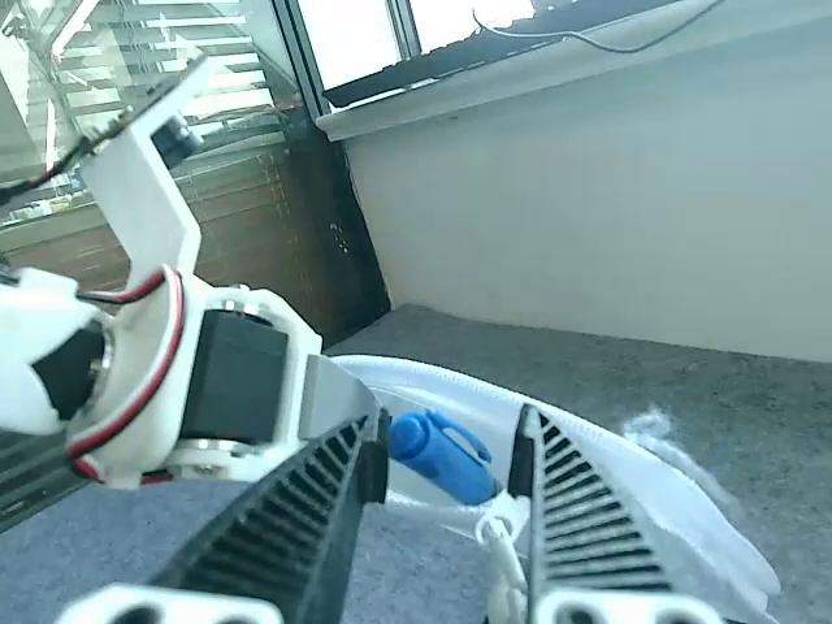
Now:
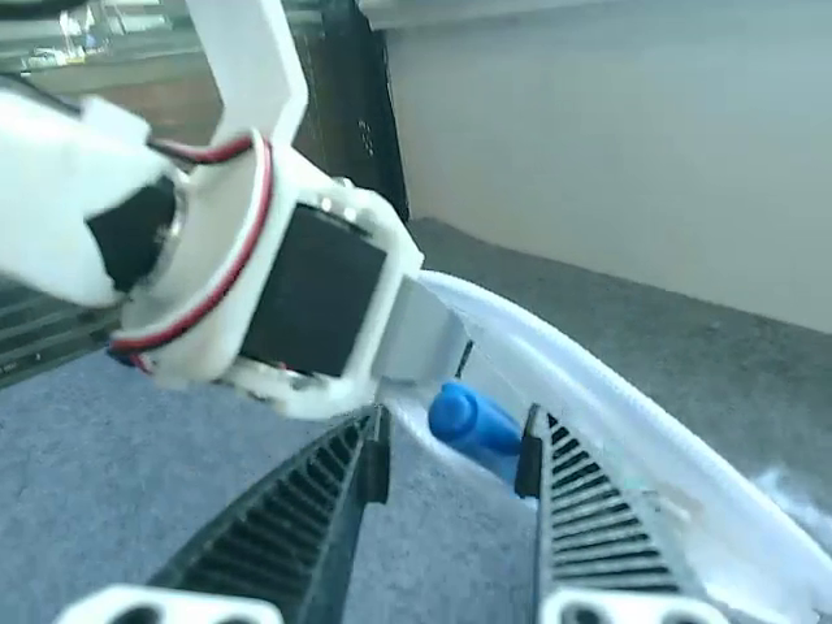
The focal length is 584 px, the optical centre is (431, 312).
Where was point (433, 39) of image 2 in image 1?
[387, 142]
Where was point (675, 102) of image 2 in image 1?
[611, 167]
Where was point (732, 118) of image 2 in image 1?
[665, 174]
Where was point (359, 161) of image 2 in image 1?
[336, 260]
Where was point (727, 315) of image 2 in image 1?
[702, 356]
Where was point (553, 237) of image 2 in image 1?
[527, 305]
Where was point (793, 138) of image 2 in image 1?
[724, 184]
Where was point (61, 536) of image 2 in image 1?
out of view
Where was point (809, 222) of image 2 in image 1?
[757, 258]
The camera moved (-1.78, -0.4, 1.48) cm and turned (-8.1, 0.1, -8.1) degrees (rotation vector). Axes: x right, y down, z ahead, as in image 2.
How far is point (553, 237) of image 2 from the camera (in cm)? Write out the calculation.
Same point in image 1: (527, 305)
Lens distortion: small
With the camera's turn undone = (527, 305) rotated by (8.1, -0.1, 8.1) degrees = (533, 236)
Shift in x = 533 - 553 = -20 px
Pixels from centre = 533 - 431 = 102 px
Depth = (focal length * move right - pixels from centre * move ahead) / shift = (584 * (-1.78) - 102 * 1.48) / (-20) = (-1039.52 - 150.96) / (-20) = -1190.48 / (-20) = 59.5 cm
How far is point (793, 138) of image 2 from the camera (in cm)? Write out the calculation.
Same point in image 1: (724, 184)
Lens distortion: small
With the camera's turn undone = (724, 184) rotated by (8.1, -0.1, 8.1) degrees = (755, 140)
Shift in x = 755 - 793 = -38 px
Pixels from centre = 755 - 431 = 324 px
Depth = (focal length * move right - pixels from centre * move ahead) / shift = (584 * (-1.78) - 324 * 1.48) / (-38) = (-1039.52 - 479.52) / (-38) = -1519.04 / (-38) = 40.0 cm
